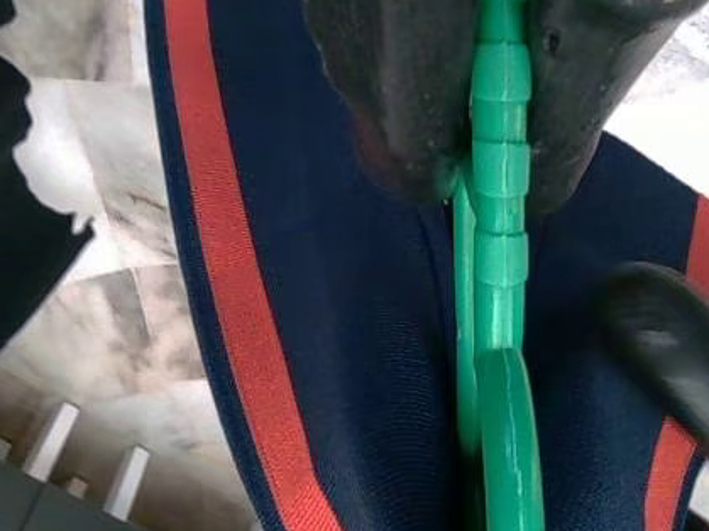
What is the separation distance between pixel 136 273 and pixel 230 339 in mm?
1123

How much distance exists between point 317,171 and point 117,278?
114.4 centimetres

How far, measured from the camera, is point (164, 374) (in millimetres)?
1369

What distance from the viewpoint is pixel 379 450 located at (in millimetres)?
98

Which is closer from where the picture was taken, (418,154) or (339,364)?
(418,154)

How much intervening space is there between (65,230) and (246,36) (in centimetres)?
87.4

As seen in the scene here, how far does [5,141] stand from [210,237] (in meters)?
0.853

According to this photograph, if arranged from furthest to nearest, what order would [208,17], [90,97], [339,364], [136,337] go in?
[136,337] → [90,97] → [208,17] → [339,364]

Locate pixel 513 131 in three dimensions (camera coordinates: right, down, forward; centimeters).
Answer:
(1.5, -1.3, 6.4)

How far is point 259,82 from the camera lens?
0.409ft

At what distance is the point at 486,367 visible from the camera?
80 millimetres

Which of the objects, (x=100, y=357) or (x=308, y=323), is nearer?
(x=308, y=323)

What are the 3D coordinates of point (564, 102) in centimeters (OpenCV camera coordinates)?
(2.0, -1.6, 6.4)

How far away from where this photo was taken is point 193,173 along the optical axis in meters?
0.116

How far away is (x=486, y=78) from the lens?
0.062m

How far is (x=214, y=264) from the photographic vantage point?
110mm

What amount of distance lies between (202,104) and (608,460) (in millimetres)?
92

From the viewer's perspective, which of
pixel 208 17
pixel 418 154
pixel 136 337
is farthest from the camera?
pixel 136 337

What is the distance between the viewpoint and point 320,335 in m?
0.105

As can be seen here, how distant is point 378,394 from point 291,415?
13mm

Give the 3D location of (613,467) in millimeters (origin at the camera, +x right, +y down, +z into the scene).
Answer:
(42, 33, 107)

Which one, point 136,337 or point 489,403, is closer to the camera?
point 489,403

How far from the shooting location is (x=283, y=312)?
107 millimetres
